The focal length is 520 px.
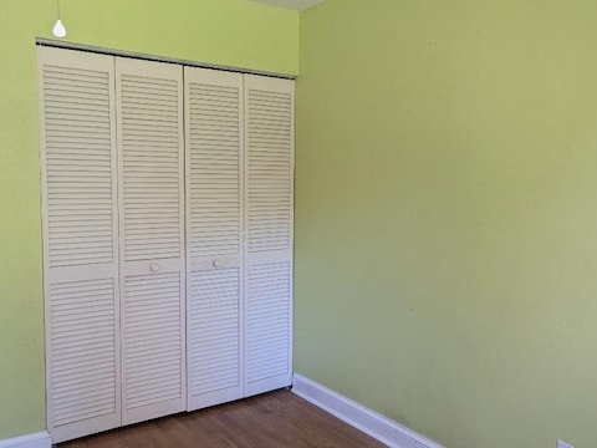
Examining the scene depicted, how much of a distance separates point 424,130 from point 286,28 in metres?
1.28

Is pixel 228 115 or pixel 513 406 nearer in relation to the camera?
pixel 513 406

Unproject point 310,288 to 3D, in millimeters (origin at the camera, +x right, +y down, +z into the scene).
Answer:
(75, 410, 3346)

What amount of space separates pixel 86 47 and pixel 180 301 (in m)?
1.45

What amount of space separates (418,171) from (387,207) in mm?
276

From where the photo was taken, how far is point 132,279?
2.87 m

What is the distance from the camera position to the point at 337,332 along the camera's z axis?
313 centimetres

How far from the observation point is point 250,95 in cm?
323

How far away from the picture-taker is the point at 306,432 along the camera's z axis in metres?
2.91

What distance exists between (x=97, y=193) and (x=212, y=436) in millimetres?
1442

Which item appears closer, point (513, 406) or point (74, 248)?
point (513, 406)

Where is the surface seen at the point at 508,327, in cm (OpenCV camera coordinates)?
(88, 44, 221)

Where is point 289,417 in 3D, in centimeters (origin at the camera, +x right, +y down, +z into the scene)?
(-6, 114, 309)

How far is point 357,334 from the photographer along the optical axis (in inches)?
117

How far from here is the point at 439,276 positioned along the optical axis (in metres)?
2.50

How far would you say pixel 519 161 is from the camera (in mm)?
2135

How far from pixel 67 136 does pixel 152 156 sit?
1.46ft

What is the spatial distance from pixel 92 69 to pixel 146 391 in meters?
1.77

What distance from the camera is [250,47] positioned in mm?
3146

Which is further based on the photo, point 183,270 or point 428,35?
point 183,270

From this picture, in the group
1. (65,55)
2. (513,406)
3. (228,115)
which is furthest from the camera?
(228,115)

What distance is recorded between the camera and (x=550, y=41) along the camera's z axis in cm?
202

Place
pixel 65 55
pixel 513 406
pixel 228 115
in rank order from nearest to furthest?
1. pixel 513 406
2. pixel 65 55
3. pixel 228 115
